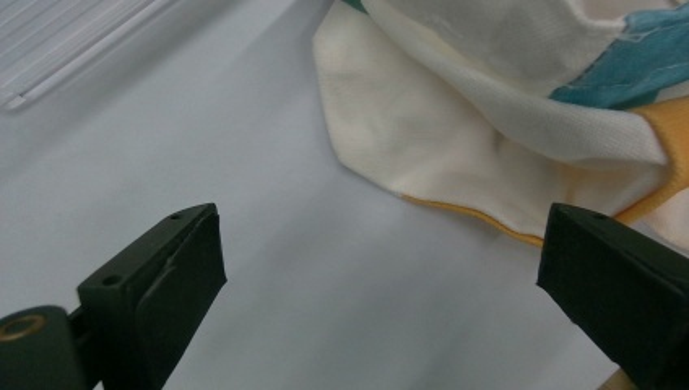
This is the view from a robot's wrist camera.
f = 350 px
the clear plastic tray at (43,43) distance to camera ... 6.0 inches.
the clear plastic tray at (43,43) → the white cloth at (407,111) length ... 6.3 inches.
